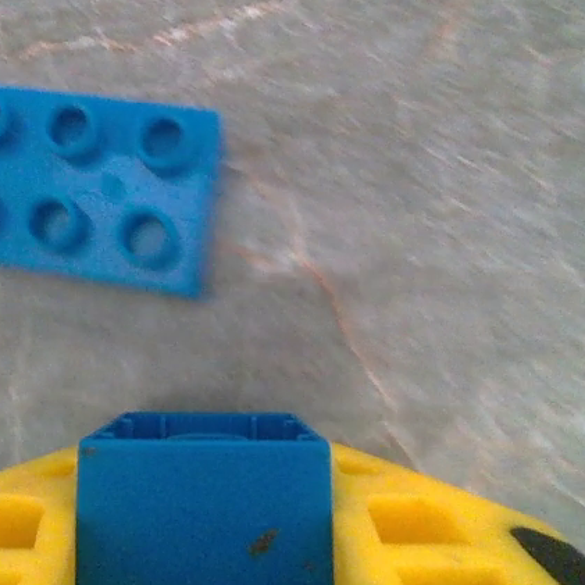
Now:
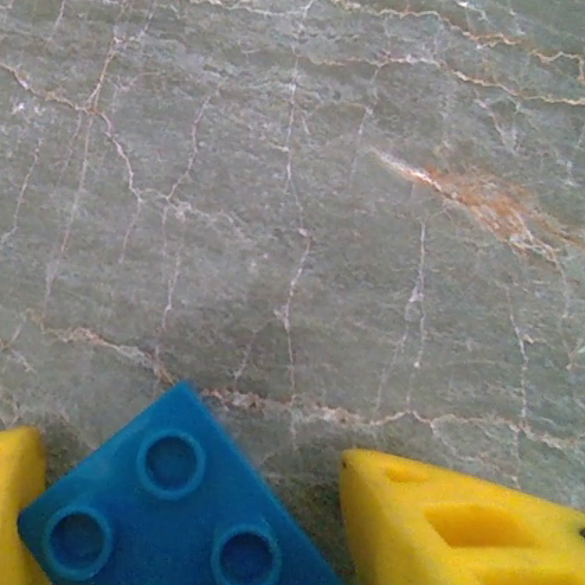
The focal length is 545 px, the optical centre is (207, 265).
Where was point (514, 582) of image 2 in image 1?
on the gripper
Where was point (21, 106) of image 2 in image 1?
out of view
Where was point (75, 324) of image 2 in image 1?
[29, 42]
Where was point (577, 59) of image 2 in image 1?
out of view
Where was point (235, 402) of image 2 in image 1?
[175, 35]
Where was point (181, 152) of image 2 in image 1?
out of view
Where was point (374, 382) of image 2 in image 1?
out of view
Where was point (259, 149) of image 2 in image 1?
out of view
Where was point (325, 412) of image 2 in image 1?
[247, 9]
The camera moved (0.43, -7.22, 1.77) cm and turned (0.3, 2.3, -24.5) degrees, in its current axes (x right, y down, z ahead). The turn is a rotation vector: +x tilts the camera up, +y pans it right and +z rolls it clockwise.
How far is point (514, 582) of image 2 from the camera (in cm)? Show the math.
Match in image 1: it moves with the camera, so can't triangulate
Depth by eye ≈ 5.8 cm
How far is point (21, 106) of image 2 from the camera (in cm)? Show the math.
Match in image 1: out of view, so can't triangulate
Depth by eye ≈ 10.8 cm
